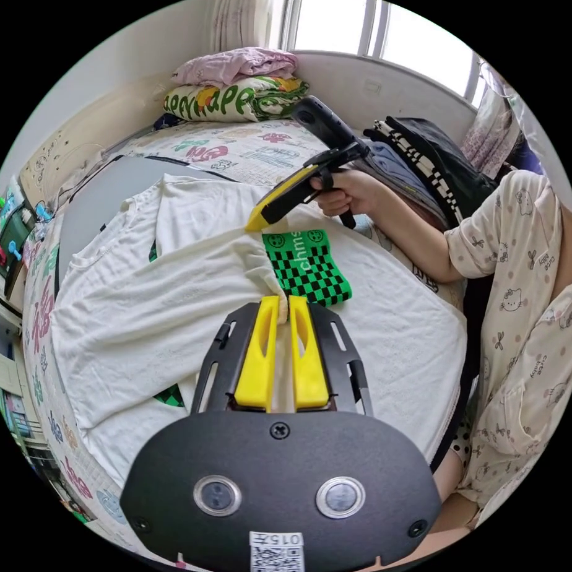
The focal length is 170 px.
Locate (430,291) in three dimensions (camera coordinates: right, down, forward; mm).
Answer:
(302, 9, 289)

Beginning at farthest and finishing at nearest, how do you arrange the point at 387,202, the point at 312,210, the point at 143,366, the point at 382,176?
the point at 382,176 → the point at 312,210 → the point at 387,202 → the point at 143,366

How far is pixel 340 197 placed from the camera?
26.9 cm

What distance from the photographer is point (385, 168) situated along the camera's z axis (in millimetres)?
441

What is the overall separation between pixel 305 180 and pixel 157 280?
0.287 metres

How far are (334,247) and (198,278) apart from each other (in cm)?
24.3

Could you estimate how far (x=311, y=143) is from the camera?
66.8cm

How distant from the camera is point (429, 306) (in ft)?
0.888

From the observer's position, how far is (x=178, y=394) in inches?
7.16

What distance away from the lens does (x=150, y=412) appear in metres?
0.161

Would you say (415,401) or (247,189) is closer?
(415,401)

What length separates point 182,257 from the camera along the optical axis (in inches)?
10.53

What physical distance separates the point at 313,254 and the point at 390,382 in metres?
0.234

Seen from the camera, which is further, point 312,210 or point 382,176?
point 382,176

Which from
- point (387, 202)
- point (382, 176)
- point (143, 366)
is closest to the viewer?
point (143, 366)

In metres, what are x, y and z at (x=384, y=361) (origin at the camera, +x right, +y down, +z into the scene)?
(0.150, 0.111, 0.222)

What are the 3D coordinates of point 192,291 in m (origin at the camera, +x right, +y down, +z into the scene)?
(-0.141, 0.008, 0.241)

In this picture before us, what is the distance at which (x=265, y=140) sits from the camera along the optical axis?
0.648 meters

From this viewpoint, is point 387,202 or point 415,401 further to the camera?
point 387,202

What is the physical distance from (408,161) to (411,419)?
0.660 meters

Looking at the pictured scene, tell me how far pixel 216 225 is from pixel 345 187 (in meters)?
0.244

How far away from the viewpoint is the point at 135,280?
252mm

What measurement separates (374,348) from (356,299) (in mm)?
82
